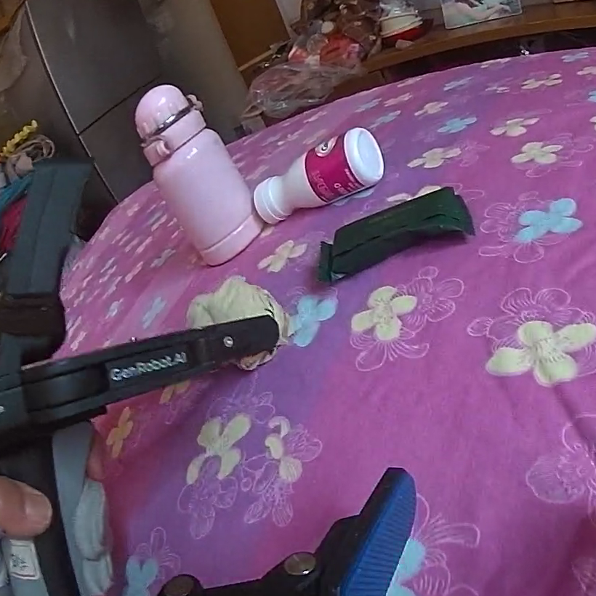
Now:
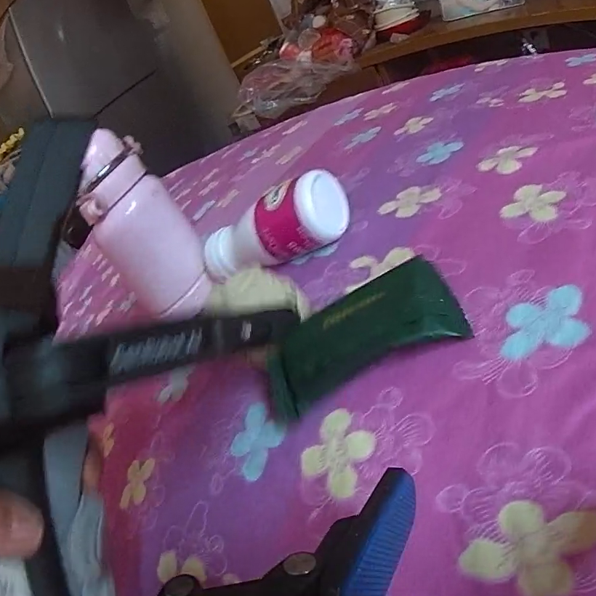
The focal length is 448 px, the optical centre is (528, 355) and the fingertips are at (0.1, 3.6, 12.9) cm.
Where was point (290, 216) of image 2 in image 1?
[339, 160]
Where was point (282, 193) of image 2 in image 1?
[331, 144]
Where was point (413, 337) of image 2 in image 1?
[446, 230]
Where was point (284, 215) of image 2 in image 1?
[334, 159]
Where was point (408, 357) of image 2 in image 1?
[441, 248]
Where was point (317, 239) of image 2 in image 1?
[360, 180]
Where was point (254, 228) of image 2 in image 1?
[304, 172]
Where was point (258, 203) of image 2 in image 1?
[308, 152]
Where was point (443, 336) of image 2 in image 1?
[469, 230]
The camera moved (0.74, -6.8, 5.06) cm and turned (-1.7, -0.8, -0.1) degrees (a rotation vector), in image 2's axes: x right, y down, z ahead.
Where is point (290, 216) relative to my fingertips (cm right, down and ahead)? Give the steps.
Match in image 1: (339, 160)
Lens distortion: too large to triangulate
Depth ≈ 23.0 cm
Right of the camera ≈ -14.2 cm
Down from the camera ≈ -8.3 cm
From the fingertips = (right, down, depth) - fingertips = (-14.2, -8.3, 23.0) - (0.1, 3.6, 12.9) = (-14.3, -11.9, 10.1) cm
If I closed now, would that point be between the fingertips? no
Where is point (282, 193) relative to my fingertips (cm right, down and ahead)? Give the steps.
Match in image 1: (331, 144)
Lens distortion: too large to triangulate
Depth ≈ 23.3 cm
Right of the camera ≈ -15.2 cm
Down from the camera ≈ -10.0 cm
From the fingertips = (right, down, depth) - fingertips = (-15.2, -10.0, 23.3) - (0.1, 3.6, 12.9) = (-15.3, -13.6, 10.4) cm
If I closed now, would that point be between the fingertips? no
